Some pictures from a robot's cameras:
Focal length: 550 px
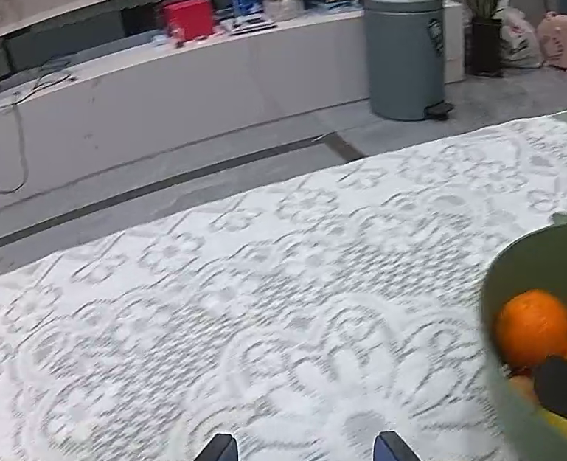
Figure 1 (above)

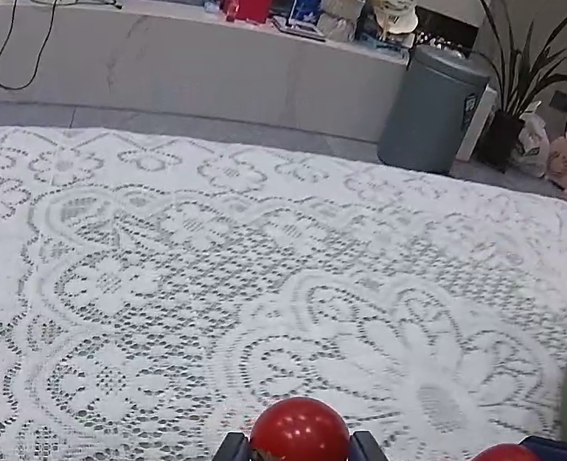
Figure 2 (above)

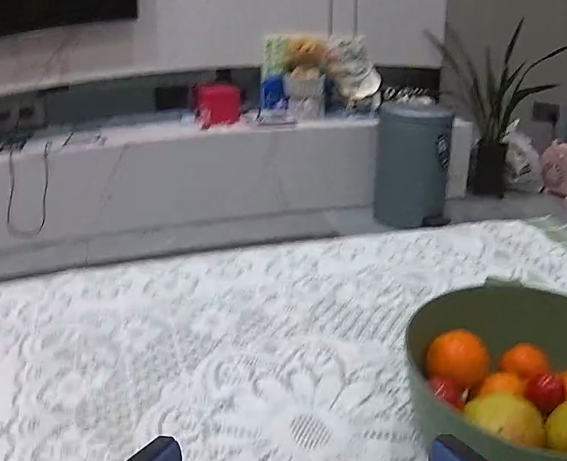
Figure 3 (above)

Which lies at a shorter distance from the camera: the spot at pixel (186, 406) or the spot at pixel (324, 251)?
The spot at pixel (186, 406)
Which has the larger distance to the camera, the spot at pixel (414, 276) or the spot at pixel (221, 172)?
The spot at pixel (221, 172)
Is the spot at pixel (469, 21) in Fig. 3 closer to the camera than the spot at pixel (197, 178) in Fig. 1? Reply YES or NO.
NO
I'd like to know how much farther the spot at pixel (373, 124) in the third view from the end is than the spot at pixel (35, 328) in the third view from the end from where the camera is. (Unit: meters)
1.28 m
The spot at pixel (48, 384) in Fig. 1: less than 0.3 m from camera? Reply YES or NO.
NO
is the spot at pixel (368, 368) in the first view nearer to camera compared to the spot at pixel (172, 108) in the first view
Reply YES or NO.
YES
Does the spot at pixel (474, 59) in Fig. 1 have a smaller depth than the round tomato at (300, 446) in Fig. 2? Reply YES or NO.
NO
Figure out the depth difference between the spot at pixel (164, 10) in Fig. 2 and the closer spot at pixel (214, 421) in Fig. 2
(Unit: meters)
1.33 m
